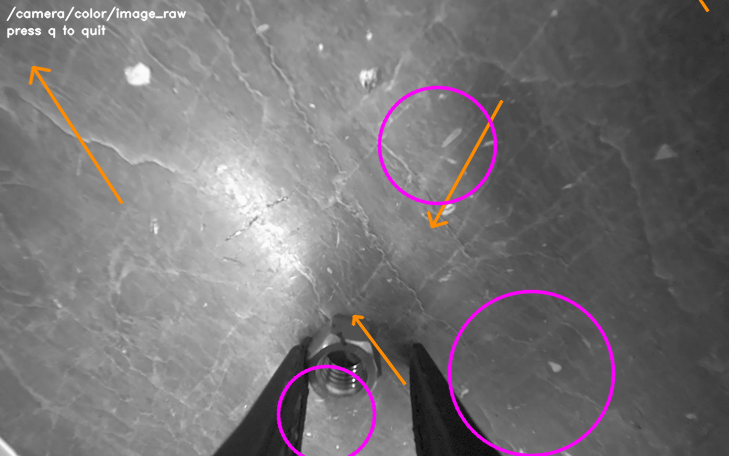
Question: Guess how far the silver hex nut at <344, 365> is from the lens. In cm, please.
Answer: 9.6

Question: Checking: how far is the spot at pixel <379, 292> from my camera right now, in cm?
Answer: 9.2

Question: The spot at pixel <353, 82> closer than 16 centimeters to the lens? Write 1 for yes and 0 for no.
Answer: 1

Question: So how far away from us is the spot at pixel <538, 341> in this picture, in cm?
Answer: 9.4

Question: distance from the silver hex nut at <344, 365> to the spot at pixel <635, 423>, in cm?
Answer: 11.6

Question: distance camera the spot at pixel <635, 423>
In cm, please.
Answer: 10.0

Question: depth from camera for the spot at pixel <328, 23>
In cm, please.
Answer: 7.6

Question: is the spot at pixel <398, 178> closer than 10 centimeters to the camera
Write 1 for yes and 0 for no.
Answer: 1

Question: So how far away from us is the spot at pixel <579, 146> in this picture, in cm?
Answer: 8.0

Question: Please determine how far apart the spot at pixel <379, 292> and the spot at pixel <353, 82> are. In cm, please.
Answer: 6.6

